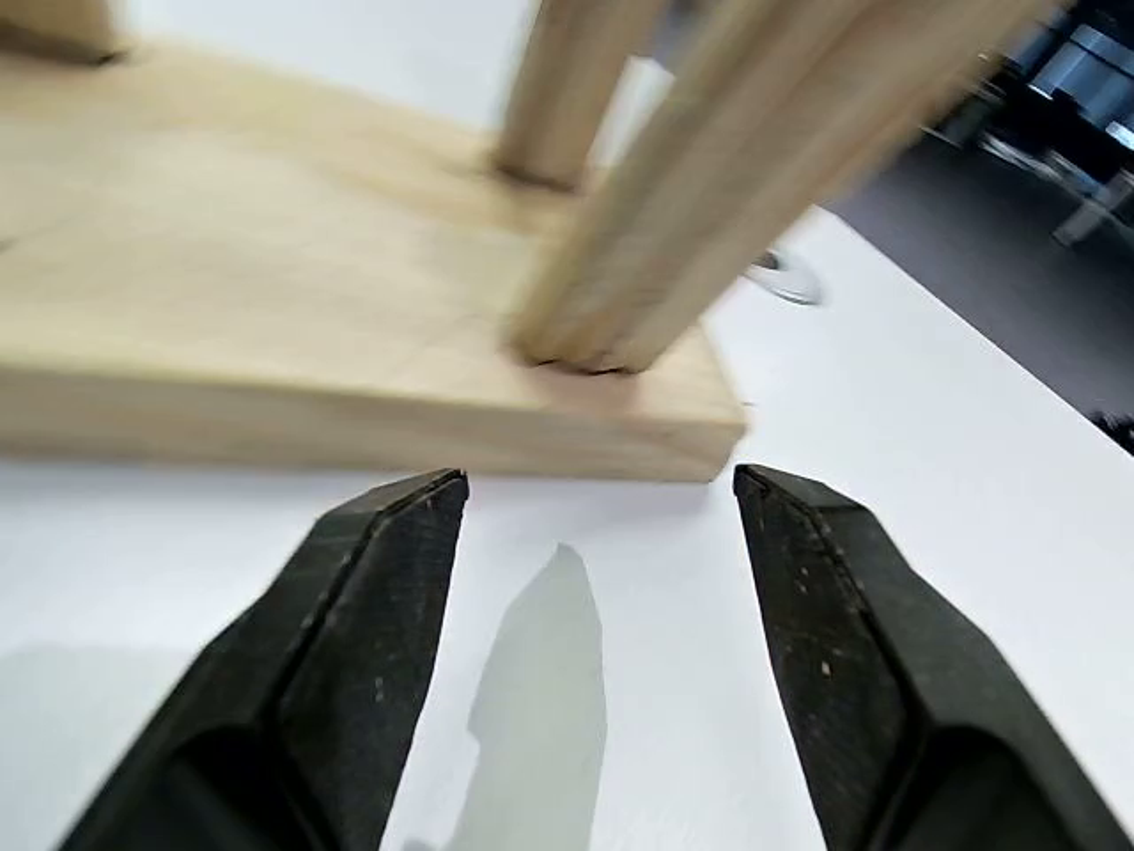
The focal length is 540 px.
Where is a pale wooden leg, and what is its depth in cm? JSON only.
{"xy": [798, 96], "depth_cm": 8.8}
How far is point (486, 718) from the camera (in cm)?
10.8
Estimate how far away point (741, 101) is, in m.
0.09
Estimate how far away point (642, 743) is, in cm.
11.3
